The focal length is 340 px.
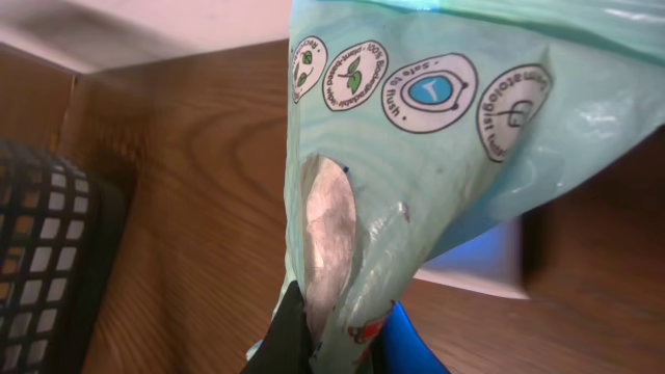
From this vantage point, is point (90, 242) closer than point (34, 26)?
Yes

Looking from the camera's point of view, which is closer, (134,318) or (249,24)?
(249,24)

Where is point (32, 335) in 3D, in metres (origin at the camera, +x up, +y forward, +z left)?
(-0.162, 0.363, 0.322)

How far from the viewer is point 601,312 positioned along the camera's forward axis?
0.445ft

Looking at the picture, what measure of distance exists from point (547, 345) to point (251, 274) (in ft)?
0.644

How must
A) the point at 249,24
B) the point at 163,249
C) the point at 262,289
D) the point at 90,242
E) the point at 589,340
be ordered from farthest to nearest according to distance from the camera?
1. the point at 90,242
2. the point at 163,249
3. the point at 249,24
4. the point at 262,289
5. the point at 589,340

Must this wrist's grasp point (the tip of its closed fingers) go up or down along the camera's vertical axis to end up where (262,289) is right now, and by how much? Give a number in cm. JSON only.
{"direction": "down", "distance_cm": 4.3}

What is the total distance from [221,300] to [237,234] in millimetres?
56

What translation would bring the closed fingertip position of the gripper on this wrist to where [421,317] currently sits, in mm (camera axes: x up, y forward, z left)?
(-35, 84, -49)

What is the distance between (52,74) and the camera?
679mm

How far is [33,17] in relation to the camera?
0.460 m

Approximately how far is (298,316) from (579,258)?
134 mm

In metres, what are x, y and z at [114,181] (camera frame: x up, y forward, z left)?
(0.006, 0.469, 0.301)

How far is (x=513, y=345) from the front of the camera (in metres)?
0.151

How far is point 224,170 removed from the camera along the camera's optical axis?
31.4cm

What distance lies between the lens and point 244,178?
0.295 metres

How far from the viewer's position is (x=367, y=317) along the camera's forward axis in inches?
2.57

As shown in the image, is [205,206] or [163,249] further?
[163,249]

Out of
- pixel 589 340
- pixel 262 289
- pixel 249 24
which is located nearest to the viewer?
pixel 589 340

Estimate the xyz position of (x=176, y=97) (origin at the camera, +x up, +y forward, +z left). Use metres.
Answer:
(0.107, 0.406, 0.186)

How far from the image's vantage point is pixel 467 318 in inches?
6.51

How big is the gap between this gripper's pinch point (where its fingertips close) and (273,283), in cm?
16.4

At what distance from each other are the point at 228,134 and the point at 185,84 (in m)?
0.128

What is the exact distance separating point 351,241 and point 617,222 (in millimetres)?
132

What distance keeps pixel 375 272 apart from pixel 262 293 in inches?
8.08

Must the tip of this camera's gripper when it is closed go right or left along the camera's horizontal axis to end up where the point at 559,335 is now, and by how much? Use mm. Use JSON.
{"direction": "right", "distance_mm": 98}

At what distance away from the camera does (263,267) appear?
0.258m
